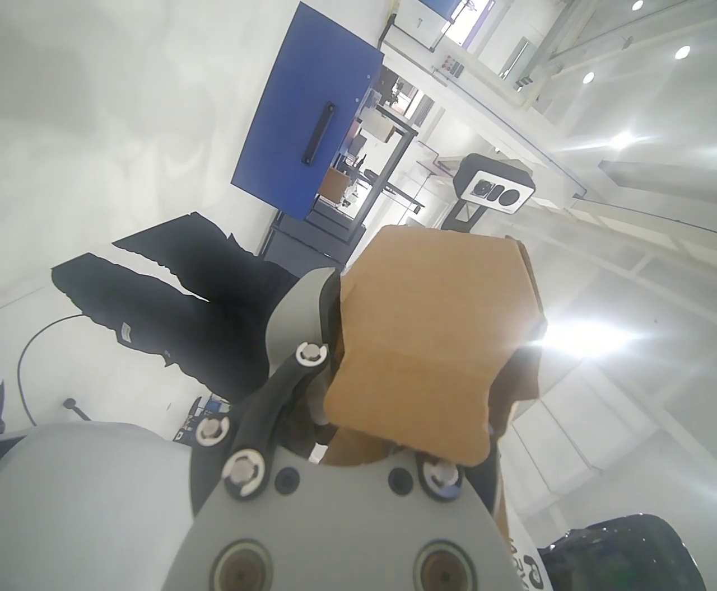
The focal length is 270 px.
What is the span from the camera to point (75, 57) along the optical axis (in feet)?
0.494

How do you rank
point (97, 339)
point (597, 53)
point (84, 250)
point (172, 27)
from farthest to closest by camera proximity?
point (597, 53) > point (97, 339) > point (84, 250) > point (172, 27)

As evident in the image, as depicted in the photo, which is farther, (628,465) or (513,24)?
(513,24)

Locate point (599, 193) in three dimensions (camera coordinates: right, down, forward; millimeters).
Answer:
(5452, -2201, 5463)

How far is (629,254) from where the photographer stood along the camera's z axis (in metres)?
4.950

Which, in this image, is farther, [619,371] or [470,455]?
[619,371]

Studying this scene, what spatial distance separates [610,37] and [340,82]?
6.265 m

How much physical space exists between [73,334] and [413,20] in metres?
6.582

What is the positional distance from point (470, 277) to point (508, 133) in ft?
23.175

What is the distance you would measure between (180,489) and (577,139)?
7.861 meters

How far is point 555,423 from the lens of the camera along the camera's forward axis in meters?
5.251

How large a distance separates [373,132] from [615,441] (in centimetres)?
633.0

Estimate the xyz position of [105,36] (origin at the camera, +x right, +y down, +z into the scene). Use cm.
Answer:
(-16.9, -18.0, 16.1)

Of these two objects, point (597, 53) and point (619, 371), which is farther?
point (619, 371)

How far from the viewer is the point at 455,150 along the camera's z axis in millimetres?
7434

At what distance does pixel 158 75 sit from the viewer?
0.227 metres

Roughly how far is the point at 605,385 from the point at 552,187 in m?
4.255

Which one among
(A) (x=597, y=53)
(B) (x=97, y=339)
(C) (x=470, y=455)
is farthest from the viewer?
(A) (x=597, y=53)

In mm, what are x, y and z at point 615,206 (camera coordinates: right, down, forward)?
(5215, -1737, 4867)

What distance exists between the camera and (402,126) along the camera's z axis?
1537 mm

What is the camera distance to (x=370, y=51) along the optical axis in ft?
1.712

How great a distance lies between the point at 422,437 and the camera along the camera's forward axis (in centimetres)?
6.7

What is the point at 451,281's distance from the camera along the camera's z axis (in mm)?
106
